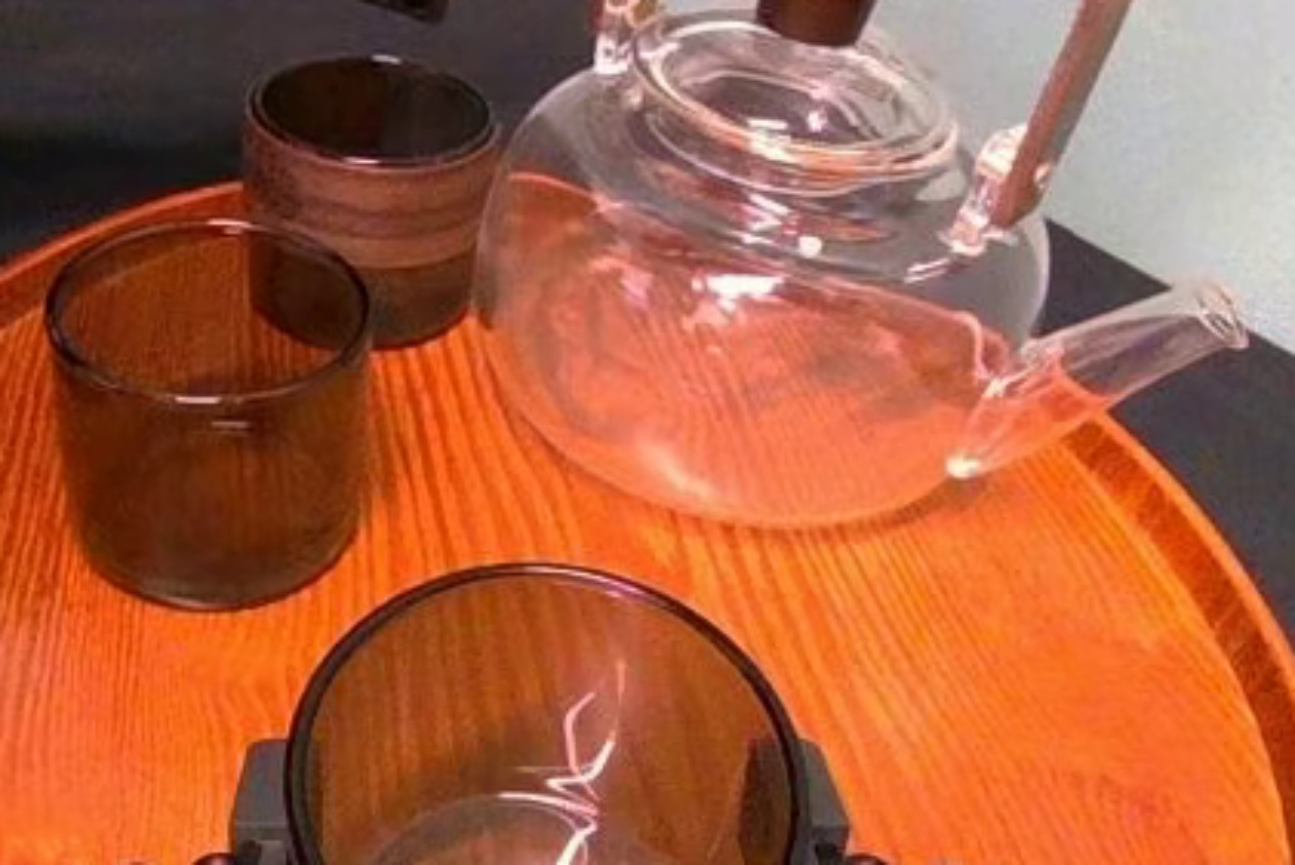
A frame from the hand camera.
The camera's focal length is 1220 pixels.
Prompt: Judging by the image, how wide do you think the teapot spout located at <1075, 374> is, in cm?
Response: 2.1 cm

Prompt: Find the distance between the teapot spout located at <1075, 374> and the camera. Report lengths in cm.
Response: 26.6 cm

